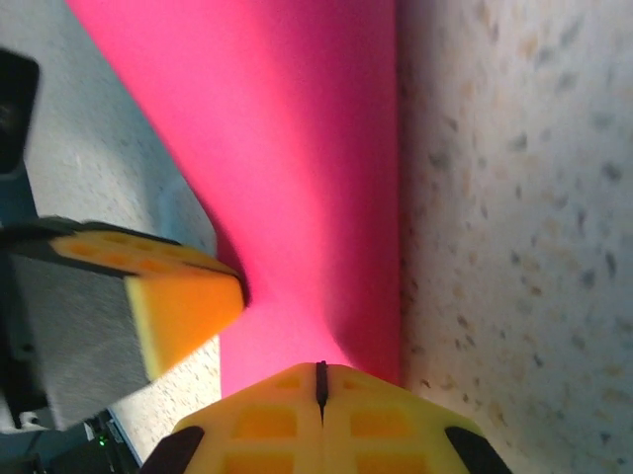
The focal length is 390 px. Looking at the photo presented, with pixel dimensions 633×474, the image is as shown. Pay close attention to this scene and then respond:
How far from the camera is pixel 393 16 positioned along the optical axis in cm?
7.3

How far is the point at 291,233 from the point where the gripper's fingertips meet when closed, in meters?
0.038

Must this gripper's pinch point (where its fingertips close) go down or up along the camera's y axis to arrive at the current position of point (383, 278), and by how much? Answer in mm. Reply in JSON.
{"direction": "up", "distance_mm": 26}

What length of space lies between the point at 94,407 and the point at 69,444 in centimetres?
41.5

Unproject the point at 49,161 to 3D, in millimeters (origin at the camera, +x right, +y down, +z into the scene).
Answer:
(-278, -83, 397)

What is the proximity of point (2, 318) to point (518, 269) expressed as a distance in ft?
0.468

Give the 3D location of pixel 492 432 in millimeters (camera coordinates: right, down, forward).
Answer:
(36, 40, 79)

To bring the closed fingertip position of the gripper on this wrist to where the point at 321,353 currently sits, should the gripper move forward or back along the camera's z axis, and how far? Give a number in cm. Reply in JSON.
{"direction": "forward", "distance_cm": 1.8}

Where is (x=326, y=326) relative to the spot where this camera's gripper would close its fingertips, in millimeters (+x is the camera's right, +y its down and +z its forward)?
(1, -12, 11)

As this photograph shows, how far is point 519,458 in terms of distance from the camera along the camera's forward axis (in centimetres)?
7.6

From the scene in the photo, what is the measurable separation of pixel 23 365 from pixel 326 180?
0.399 feet

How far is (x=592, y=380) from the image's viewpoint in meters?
0.063

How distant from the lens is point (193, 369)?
0.686 feet

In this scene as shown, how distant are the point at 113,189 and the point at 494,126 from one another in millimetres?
241

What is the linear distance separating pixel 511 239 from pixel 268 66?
2.30 inches

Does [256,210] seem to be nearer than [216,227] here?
Yes

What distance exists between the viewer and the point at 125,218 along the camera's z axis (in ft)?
0.789

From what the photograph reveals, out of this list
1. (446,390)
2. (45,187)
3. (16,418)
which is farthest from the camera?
(45,187)

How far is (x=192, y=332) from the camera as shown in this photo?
0.127m

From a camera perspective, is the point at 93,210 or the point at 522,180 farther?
the point at 93,210

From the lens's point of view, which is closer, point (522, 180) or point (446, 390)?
point (522, 180)

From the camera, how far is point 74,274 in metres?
0.111

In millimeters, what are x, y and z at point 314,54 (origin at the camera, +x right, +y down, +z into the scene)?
(-1, -36, 73)

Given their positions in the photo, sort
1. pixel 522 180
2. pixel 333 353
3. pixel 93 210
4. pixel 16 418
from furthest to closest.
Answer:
pixel 93 210, pixel 16 418, pixel 333 353, pixel 522 180

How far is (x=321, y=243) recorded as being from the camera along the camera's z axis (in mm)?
92

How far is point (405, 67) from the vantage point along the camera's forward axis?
76 mm
